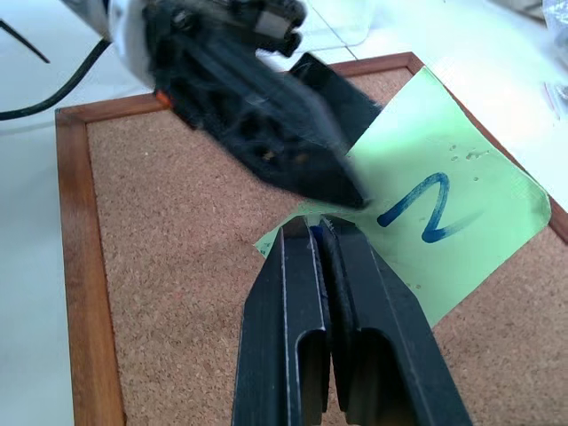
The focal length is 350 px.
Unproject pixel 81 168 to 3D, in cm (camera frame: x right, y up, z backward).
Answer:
(-12.1, 2.8, -21.3)

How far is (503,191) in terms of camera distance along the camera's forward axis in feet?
0.330

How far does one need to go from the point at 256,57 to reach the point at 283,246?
0.067 meters

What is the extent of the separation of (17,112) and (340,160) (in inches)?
9.85

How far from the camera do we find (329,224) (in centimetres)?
8.5

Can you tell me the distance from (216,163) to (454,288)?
0.541 feet

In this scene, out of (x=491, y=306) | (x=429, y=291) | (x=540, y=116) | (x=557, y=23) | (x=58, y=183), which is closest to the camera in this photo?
(x=429, y=291)

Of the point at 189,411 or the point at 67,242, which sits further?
the point at 67,242

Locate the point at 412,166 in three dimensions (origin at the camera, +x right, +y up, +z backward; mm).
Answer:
(42, 15, -110)

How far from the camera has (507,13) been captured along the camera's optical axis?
41.1 cm

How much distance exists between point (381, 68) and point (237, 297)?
0.240m

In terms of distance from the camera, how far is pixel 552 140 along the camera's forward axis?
28.0cm

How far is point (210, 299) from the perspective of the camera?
0.173 m

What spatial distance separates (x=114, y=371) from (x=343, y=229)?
12.8 cm

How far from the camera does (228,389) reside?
151mm

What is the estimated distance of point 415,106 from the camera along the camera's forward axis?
109 millimetres

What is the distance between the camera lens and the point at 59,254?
0.186m

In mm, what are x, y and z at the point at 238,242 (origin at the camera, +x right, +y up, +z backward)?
(-22, -16, -193)

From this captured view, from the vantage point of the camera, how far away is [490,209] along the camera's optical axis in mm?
101

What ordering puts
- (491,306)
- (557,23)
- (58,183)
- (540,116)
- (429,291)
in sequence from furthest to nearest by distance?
1. (557,23)
2. (540,116)
3. (58,183)
4. (491,306)
5. (429,291)

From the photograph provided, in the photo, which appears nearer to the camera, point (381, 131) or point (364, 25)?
point (381, 131)

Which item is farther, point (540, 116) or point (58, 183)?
point (540, 116)

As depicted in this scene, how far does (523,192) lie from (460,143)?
22mm
